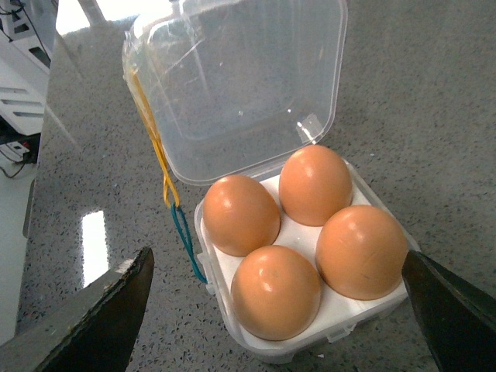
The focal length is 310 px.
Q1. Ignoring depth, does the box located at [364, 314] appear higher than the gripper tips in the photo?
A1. no

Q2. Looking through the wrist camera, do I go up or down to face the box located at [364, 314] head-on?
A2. down

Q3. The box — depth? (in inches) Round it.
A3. approximately 6 in

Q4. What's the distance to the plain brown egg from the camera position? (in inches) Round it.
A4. approximately 5 in

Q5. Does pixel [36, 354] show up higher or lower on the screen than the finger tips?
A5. lower

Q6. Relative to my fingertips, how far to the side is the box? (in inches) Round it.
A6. right by 2 in

